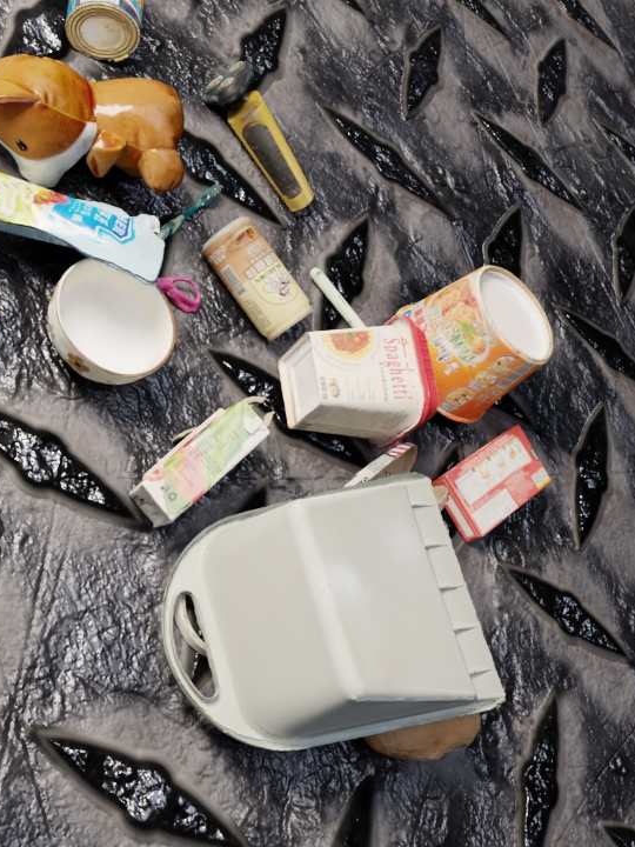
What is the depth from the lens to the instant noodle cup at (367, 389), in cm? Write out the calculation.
Edges: (279, 379), (435, 380)
Actual span across the view ≈ 15.3 cm
Span in pixels = √((435 - 279)² + (380 - 379)²) = 156 px
Focal length ≈ 1080 px
Distance from the camera = focal length · actual span / span in pixels = 1080 · 15.3 / 156 = 105.9 cm
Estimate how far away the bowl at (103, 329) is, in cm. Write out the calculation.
Edges: (46, 321), (174, 321)
Actual span across the view ≈ 11.1 cm
Span in pixels = 174 - 46 = 128 px
Distance from the camera = focal length · actual span / span in pixels = 1080 · 11.1 / 128 = 93.7 cm
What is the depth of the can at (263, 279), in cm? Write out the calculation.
Edges: (221, 228), (293, 326)
Actual span across the view ≈ 12.0 cm
Span in pixels = √((293 - 221)² + (326 - 228)²) = 122 px
Distance from the camera = focal length · actual span / span in pixels = 1080 · 12.0 / 122 = 106.2 cm
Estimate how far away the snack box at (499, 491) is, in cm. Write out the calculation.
Edges: (449, 515), (535, 455)
Actual span across the view ≈ 11.5 cm
Span in pixels = √((535 - 449)² + (515 - 455)²) = 105 px
Distance from the camera = focal length · actual span / span in pixels = 1080 · 11.5 / 105 = 118.3 cm
